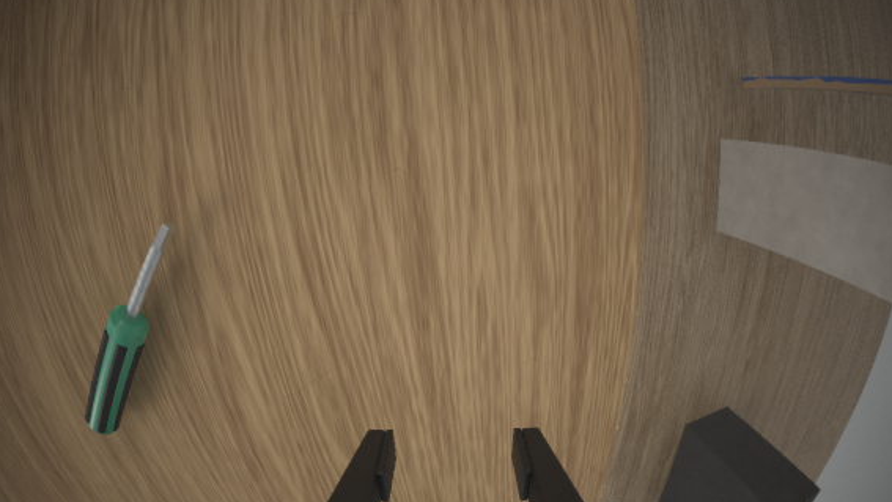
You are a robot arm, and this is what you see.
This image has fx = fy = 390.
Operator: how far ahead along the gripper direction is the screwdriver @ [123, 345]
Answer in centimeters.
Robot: 2.3 centimeters
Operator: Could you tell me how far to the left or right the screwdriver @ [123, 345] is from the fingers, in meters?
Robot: 0.137 meters left
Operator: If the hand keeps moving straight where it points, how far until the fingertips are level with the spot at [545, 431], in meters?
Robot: 0.086 meters
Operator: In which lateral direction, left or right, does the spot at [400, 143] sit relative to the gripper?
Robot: left
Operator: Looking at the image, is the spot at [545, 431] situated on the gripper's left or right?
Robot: right
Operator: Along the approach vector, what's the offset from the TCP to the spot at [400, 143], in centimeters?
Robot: 6.1 centimeters
